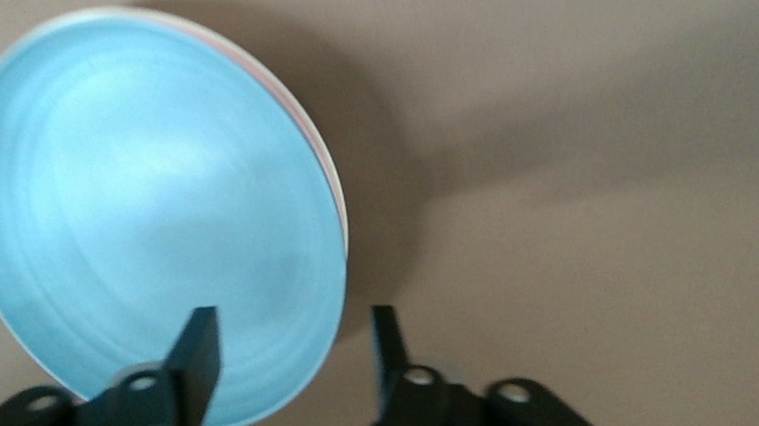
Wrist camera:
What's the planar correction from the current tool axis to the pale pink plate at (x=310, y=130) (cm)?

Right: 0.4 cm / up: 5.8 cm.

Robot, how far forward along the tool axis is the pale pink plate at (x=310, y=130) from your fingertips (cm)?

Approximately 4.7 cm.

